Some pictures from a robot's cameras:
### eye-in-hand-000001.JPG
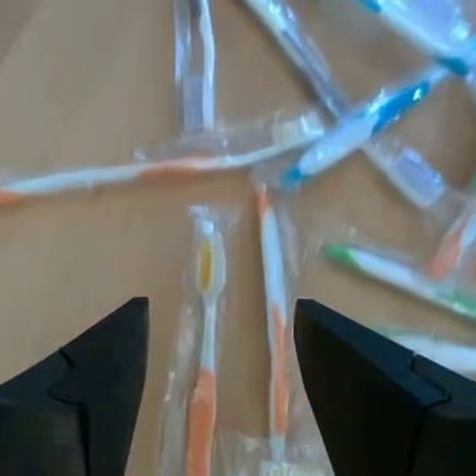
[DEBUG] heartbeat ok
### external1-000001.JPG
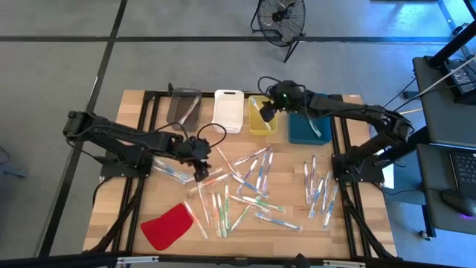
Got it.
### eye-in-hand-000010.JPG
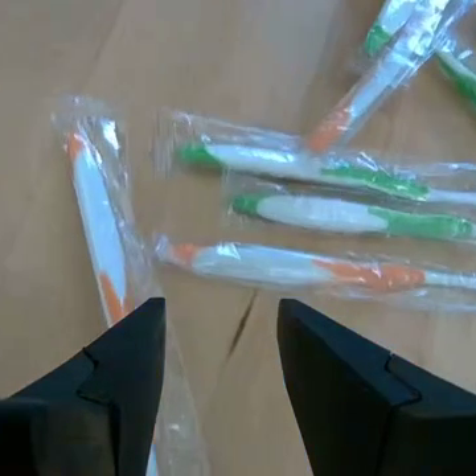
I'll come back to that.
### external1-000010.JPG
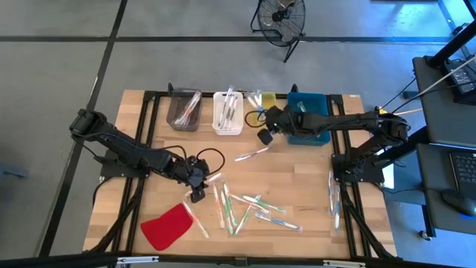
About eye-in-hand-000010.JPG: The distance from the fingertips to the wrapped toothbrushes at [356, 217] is 0.108 m.
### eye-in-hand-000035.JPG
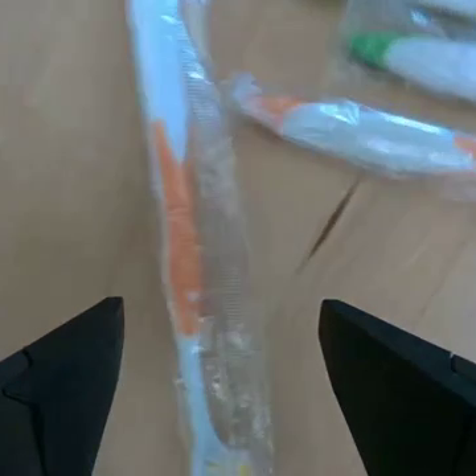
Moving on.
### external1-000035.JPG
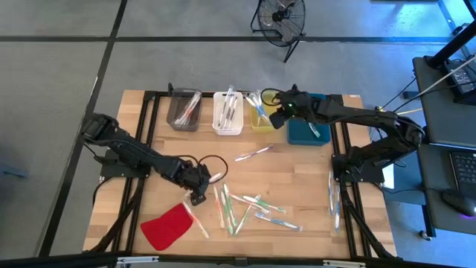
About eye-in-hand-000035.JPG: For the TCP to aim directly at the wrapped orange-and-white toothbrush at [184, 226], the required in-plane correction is 0.009 m to the left and 0.017 m up.
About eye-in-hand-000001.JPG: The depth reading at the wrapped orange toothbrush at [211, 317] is 0.207 m.
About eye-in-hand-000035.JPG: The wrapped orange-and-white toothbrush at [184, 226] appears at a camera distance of 0.125 m.
